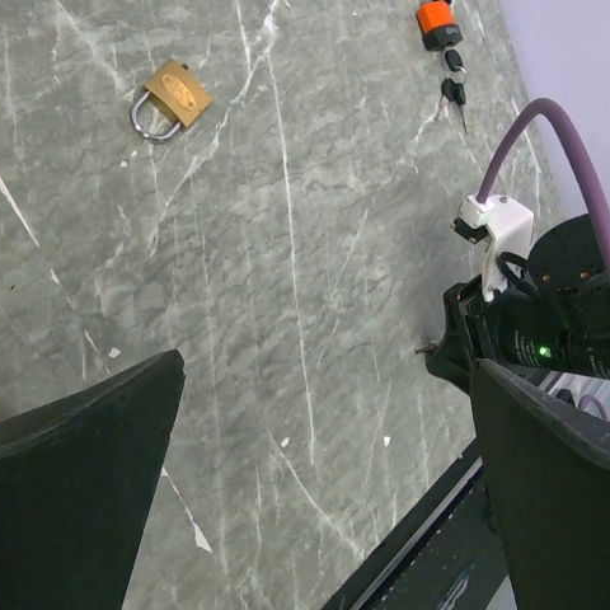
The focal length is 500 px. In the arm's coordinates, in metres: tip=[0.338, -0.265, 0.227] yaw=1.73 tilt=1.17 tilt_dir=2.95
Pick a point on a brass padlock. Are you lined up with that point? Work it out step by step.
Brass padlock: at (172, 95)
Going straight down, the gripper lands at: (126, 377)
Offset right in the picture: about 0.008 m
Offset up in the picture: about 0.187 m
Picture right, in the arm's axes = (cos(yaw), sin(yaw)) = (cos(1.73), sin(1.73)) = (-0.159, 0.987)
Picture up, in the arm's axes = (-sin(yaw), cos(yaw)) = (-0.987, -0.159)
Move = offset right * picture right + offset up * picture up = 0.008 * (-0.159, 0.987) + 0.187 * (-0.987, -0.159) = (-0.186, -0.022) m
Goal = tip + move = (0.338, -0.265) + (-0.186, -0.022) = (0.152, -0.287) m
Length of the move = sqrt((-0.186)^2 + (-0.022)^2) = 0.187 m
Lined up (within 0.02 m)? 0.187 >= 0.02, so no
